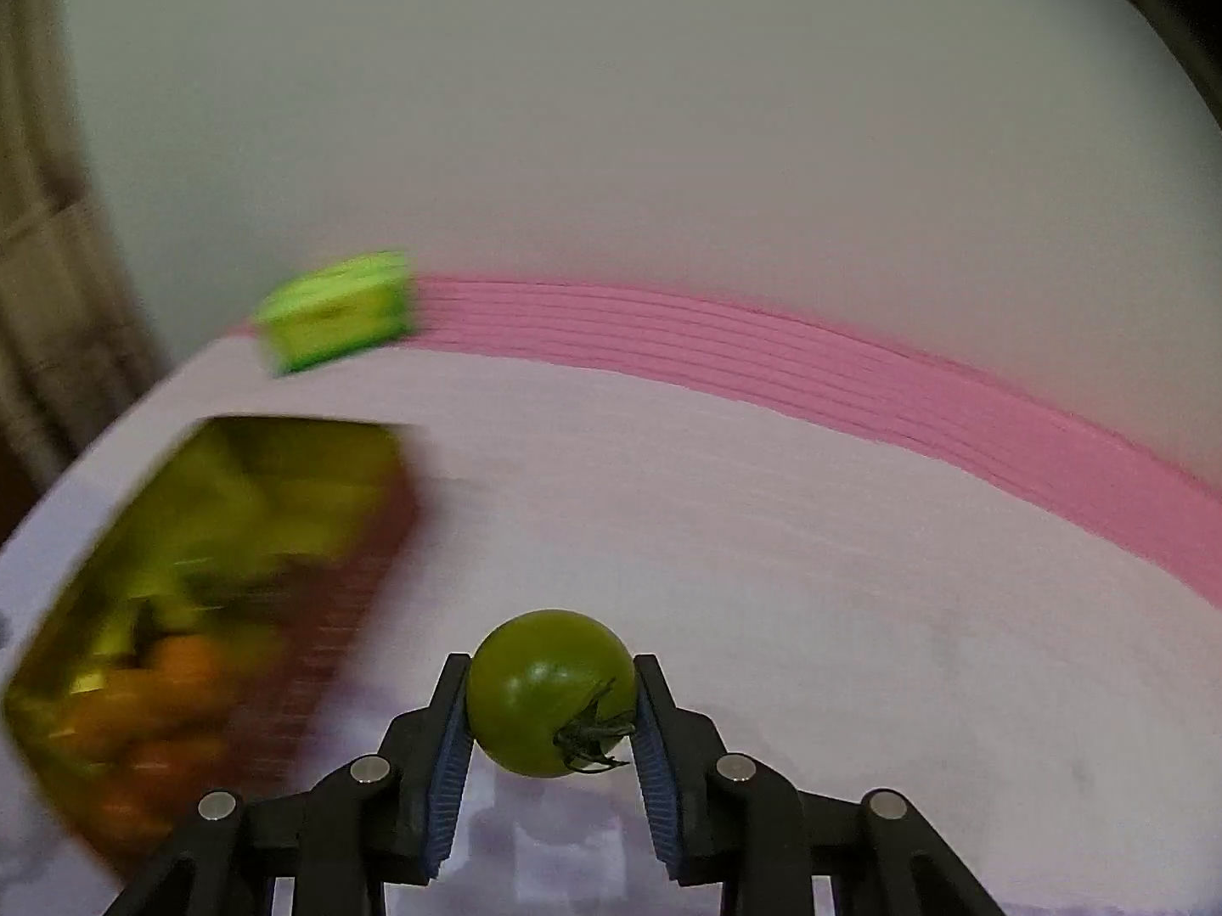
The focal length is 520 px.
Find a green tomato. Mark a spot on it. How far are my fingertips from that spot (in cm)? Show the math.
Where the fingertips would meet: pixel (554, 677), depth: about 12.9 cm
Green tomato: pixel (551, 677), depth: about 9.8 cm
Ahead = object depth - fingertip depth = 9.8 - 12.9 = -3.1 cm
Right of the fingertips: about -0.1 cm
Down from the fingertips: about -0.9 cm
Total distance = sqrt(ahead^2 + right^2 + down^2) = sqrt((-3.1)^2 + (-0.1)^2 + (-0.9)^2) = 3.2 cm
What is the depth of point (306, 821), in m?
0.062
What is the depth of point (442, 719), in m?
0.092
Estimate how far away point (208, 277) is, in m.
0.664
